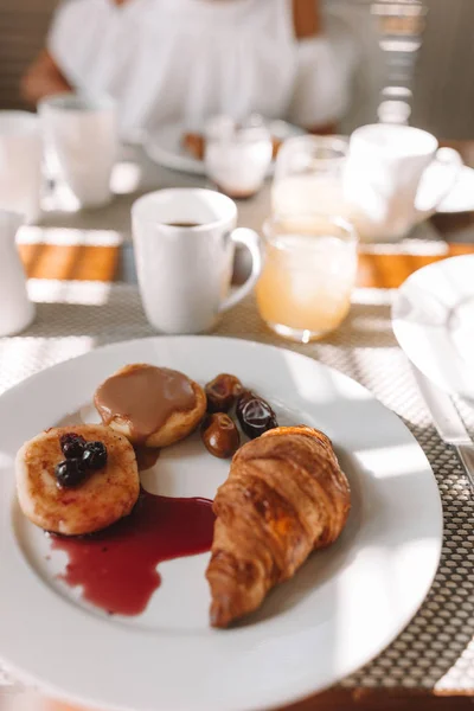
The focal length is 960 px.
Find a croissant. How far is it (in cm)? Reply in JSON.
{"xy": [273, 516], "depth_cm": 52.9}
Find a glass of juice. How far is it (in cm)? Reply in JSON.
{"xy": [307, 275], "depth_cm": 71.2}
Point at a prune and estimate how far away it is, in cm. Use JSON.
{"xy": [255, 415], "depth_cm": 61.7}
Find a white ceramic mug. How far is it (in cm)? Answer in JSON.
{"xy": [189, 257], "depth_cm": 69.2}
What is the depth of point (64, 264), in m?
0.814
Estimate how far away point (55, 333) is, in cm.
72.6
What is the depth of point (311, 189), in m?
0.861
